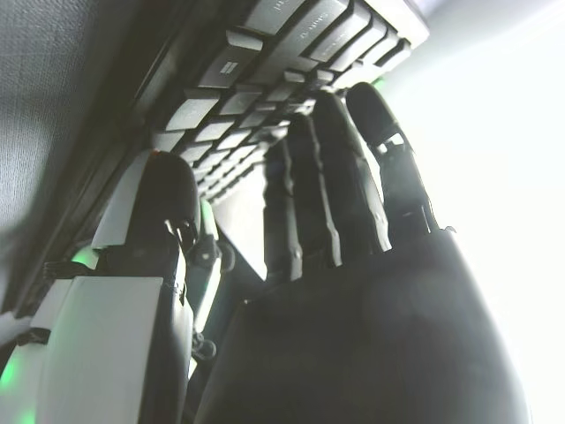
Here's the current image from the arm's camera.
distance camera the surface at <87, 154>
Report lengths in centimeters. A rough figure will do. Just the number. 12
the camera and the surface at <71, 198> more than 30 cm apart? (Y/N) N
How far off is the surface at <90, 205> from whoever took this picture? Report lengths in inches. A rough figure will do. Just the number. 6
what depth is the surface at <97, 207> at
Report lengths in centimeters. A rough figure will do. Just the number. 15
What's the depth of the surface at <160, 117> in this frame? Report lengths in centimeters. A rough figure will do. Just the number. 10
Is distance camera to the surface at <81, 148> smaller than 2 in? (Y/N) N
